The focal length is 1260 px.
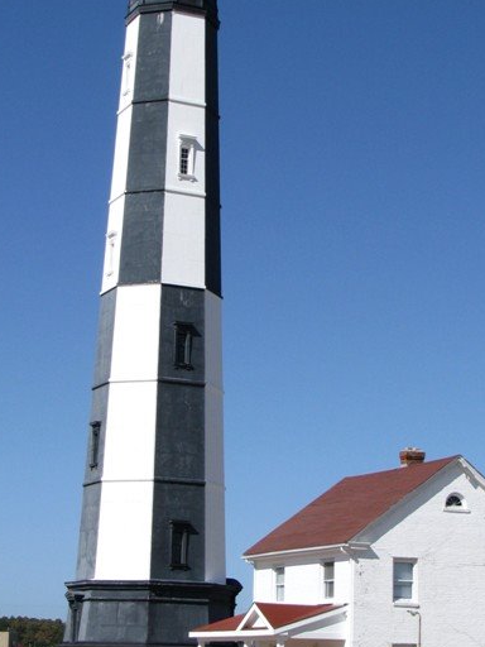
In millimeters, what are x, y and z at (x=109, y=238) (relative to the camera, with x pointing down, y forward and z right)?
(-2565, 38082, -4004)

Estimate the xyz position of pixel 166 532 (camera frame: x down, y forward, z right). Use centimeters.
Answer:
(580, 3520, -212)

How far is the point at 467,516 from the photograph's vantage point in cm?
3161

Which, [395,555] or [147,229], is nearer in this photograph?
[395,555]

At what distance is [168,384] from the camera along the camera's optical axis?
118ft

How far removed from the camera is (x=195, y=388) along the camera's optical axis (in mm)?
36390

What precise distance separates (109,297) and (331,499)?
8.80m

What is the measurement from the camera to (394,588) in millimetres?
30578

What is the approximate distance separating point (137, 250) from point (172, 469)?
647 cm

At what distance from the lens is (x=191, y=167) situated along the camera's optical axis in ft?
123

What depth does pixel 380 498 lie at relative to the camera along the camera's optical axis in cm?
3191

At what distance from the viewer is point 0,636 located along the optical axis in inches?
2969

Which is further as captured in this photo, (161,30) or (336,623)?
(161,30)

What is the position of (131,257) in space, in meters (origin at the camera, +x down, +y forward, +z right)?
(-1.94, 37.00, -3.23)

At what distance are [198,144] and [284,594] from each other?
44.1 ft

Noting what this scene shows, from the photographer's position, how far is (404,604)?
30.4 m

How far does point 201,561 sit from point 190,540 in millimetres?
693

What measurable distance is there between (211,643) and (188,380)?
7329 mm

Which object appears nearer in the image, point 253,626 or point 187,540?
point 253,626

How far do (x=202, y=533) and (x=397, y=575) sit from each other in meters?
7.00

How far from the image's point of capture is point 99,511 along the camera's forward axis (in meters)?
35.7
